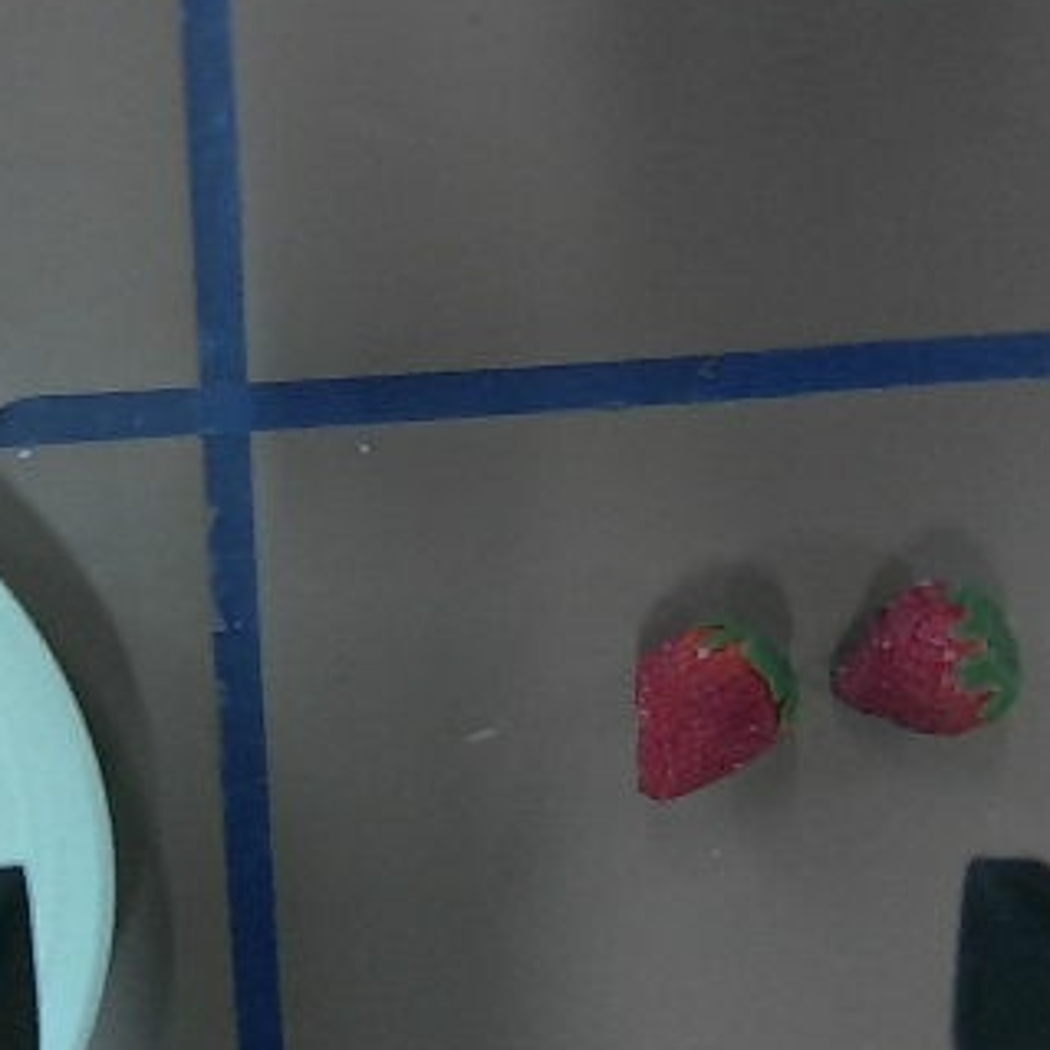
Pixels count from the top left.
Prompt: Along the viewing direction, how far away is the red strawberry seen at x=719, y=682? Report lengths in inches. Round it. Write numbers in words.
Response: Twelve inches.

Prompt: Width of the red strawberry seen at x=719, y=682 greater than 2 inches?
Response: No.

